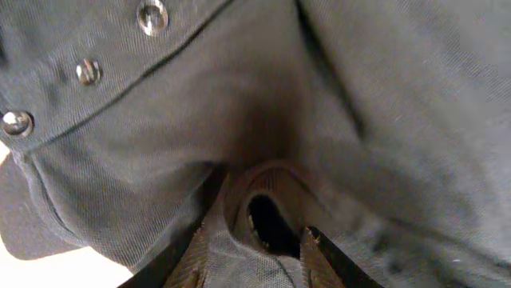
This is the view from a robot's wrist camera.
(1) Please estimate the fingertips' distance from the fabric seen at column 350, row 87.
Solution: Roughly 6.9cm
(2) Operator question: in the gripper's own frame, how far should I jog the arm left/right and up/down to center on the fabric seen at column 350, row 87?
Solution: Right by 3.8cm and up by 4.7cm
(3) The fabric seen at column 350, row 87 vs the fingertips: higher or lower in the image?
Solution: Higher
